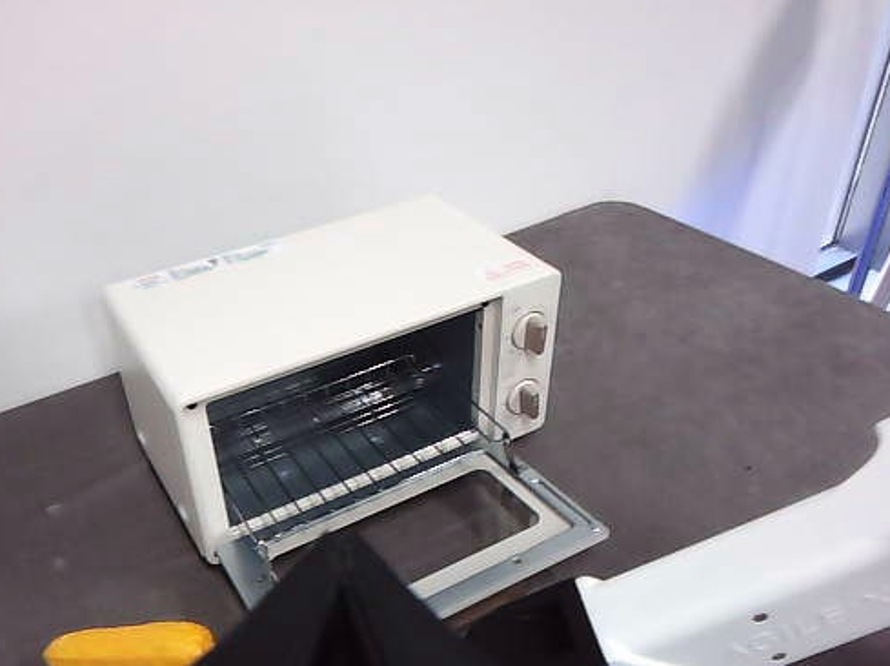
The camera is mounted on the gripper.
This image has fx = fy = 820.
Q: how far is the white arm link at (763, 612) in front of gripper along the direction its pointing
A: 9.1 in
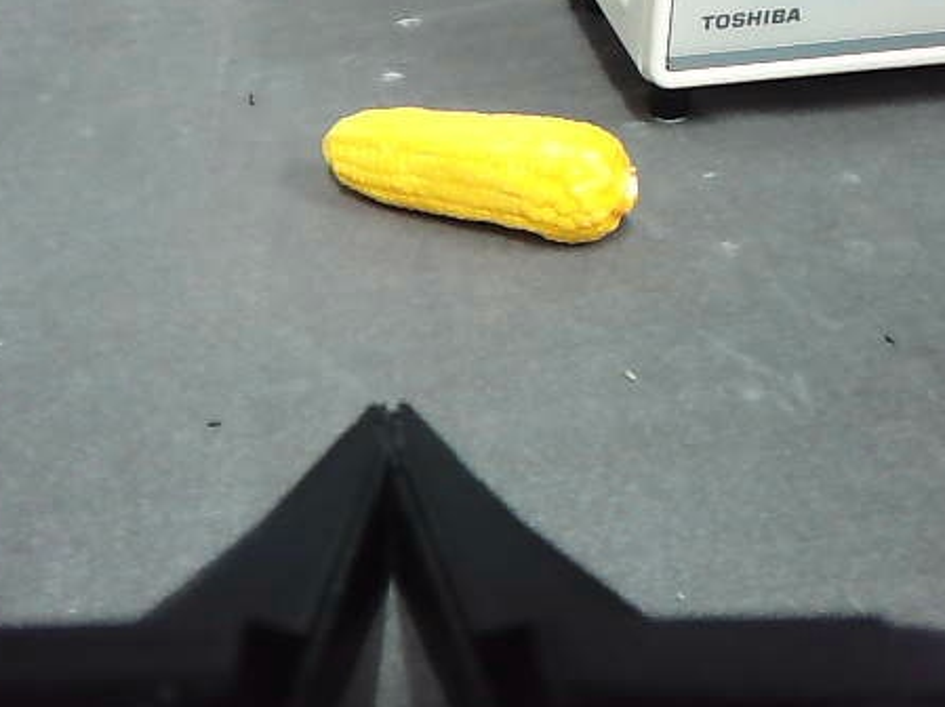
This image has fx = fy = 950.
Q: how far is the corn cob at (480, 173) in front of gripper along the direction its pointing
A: 9.4 in
